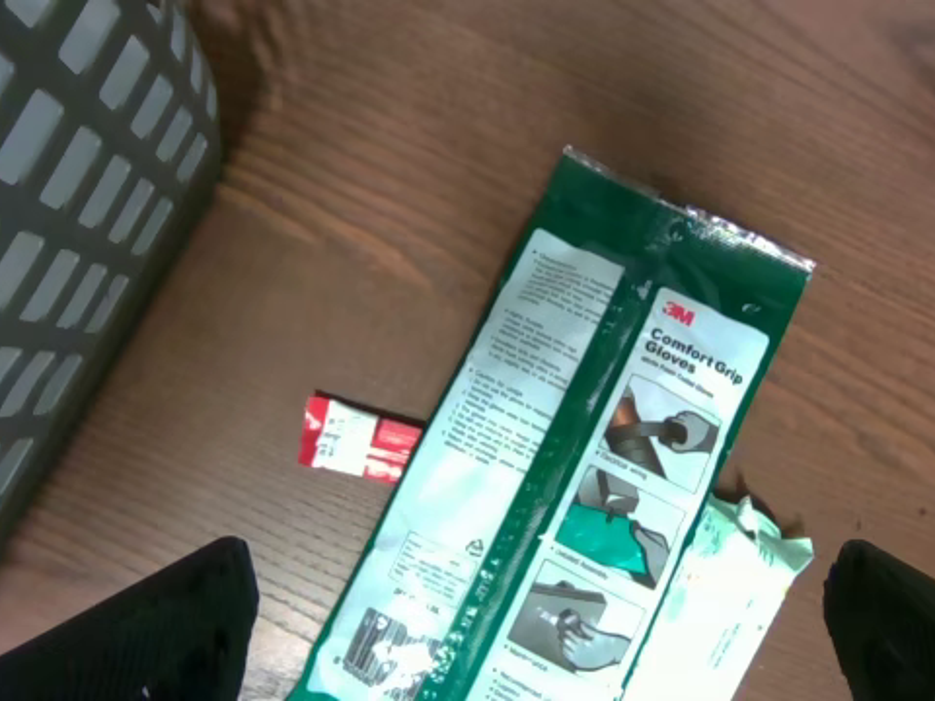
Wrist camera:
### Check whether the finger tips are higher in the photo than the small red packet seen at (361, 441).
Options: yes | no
no

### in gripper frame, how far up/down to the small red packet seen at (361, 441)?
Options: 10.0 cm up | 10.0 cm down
10.0 cm down

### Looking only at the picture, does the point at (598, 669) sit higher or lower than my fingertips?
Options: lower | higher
lower

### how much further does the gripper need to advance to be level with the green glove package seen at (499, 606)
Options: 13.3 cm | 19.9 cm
13.3 cm

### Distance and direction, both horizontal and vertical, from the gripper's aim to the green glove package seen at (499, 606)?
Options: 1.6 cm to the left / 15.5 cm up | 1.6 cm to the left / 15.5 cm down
1.6 cm to the left / 15.5 cm down

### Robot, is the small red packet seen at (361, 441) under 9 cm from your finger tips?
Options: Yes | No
No

